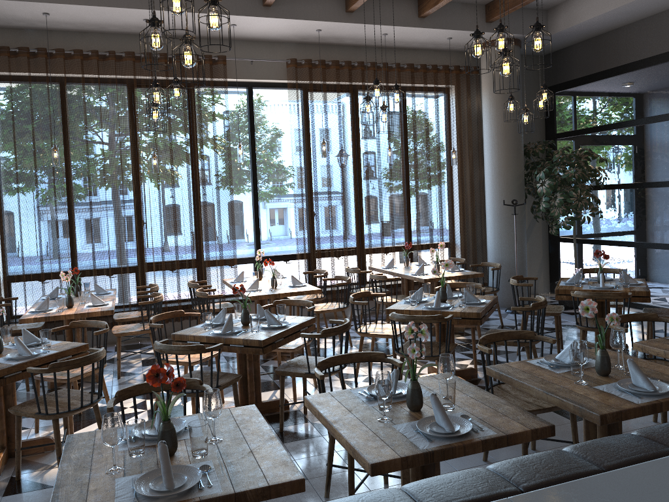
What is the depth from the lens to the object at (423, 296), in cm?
550.9
